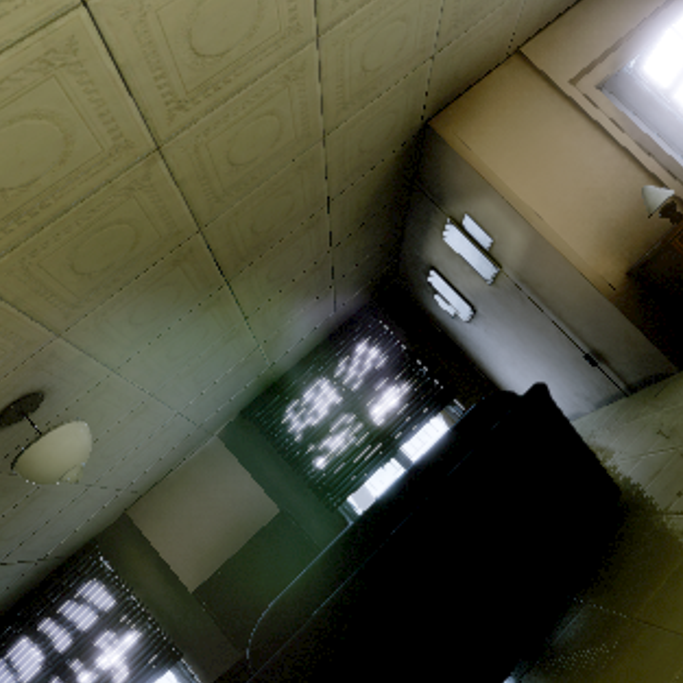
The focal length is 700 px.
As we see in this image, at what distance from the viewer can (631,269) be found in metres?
5.08

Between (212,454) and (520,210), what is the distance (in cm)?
512

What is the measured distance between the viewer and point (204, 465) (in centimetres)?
878

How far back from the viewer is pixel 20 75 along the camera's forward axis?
8.30 feet

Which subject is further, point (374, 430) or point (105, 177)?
point (374, 430)

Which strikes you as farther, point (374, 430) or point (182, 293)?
point (374, 430)

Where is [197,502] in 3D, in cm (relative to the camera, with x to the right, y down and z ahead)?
(-165, 186, 867)

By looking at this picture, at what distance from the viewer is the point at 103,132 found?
120 inches

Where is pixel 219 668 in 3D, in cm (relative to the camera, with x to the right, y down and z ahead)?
(-131, 363, 834)

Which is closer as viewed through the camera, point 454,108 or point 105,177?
point 105,177

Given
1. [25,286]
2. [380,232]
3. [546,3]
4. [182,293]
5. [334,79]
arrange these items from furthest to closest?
1. [380,232]
2. [546,3]
3. [182,293]
4. [334,79]
5. [25,286]

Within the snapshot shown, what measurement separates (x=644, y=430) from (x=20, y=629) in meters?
7.28

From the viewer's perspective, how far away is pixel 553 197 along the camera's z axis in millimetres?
5370

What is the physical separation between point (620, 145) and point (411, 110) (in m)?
1.81

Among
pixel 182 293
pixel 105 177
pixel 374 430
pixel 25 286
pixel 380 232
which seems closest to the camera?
pixel 105 177

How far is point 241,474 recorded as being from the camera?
8.74 m

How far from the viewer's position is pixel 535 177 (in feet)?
17.8

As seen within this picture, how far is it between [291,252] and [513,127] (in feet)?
6.90

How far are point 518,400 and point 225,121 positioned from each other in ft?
6.82

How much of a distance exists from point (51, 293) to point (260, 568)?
17.0 ft

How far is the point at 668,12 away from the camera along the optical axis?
5786 mm

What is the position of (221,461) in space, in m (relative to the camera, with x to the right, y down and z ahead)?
(-1.39, 1.40, 8.78)

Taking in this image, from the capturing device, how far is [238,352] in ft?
22.8
